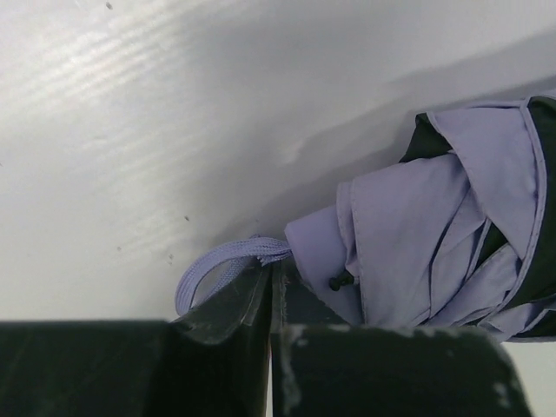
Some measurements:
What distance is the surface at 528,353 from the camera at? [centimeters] 19.3 cm or so.
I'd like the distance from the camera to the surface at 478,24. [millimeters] It's about 127 mm away.
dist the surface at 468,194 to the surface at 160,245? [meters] They're about 0.110 m apart.
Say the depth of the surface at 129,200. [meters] Around 0.137 m.
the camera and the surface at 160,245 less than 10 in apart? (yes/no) Yes
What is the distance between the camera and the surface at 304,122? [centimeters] Around 13.4 cm.
